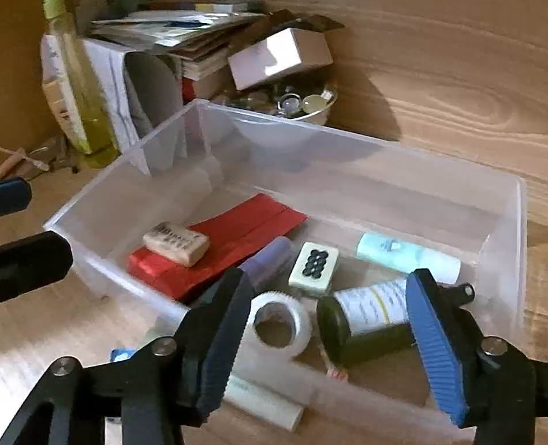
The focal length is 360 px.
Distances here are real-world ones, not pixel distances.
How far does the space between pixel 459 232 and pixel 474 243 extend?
0.015 m

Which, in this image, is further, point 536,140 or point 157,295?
point 536,140

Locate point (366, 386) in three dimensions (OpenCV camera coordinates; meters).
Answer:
(0.050, 0.095, 0.184)

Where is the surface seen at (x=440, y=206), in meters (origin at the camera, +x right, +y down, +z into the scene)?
(0.114, -0.010, 0.225)

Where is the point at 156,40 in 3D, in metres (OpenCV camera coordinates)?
(-0.103, -0.147, 0.258)

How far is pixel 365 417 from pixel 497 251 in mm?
130

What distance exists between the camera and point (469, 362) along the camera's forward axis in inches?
2.65

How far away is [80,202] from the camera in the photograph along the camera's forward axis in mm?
207

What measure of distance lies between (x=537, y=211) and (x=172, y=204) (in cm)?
31.7

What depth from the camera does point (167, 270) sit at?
0.716ft

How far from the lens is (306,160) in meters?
0.260

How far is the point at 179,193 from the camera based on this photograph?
288mm

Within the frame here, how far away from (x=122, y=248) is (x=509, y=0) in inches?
14.03

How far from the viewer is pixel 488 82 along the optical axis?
9.99 inches

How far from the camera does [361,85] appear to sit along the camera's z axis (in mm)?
329

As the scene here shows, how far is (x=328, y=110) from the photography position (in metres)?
0.304

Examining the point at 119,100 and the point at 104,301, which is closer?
the point at 104,301

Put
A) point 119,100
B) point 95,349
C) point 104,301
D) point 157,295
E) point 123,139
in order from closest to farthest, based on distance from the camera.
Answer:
point 157,295, point 95,349, point 104,301, point 119,100, point 123,139

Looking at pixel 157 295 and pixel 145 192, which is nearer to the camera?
pixel 157 295

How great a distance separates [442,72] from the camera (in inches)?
10.75

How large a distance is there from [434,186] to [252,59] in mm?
191

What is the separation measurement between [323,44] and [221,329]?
299mm

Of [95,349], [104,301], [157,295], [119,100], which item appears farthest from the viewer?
[119,100]
